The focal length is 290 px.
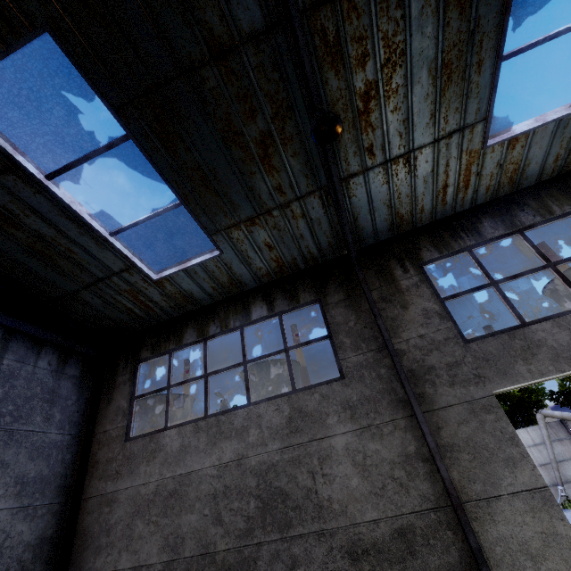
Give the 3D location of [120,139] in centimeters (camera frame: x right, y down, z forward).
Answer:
(-281, -249, 487)

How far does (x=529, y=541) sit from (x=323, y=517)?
2.95m

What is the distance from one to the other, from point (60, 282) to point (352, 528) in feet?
26.4

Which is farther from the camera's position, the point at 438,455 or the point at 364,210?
the point at 364,210

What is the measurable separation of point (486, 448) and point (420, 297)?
2914mm

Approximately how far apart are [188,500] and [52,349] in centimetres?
507

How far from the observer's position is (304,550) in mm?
4789

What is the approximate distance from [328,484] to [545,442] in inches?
748

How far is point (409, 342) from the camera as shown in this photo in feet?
19.4

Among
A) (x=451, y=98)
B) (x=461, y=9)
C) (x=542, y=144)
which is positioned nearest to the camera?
(x=461, y=9)

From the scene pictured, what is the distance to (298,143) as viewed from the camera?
527cm

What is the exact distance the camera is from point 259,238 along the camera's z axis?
6793 millimetres

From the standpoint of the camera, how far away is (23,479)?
19.3 feet

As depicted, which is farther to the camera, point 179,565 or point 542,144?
point 542,144

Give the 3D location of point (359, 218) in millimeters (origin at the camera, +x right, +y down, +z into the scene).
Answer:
(1766, -1597, 6770)

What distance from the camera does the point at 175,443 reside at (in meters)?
6.50

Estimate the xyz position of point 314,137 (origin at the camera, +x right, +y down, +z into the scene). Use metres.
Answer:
(0.39, -2.00, 3.87)

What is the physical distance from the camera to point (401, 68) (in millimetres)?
4625

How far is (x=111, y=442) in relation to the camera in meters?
7.08

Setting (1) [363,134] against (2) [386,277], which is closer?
(1) [363,134]

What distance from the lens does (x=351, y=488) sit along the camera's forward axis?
16.4 ft

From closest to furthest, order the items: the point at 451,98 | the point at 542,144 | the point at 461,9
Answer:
the point at 461,9
the point at 451,98
the point at 542,144

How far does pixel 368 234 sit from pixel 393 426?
433 cm
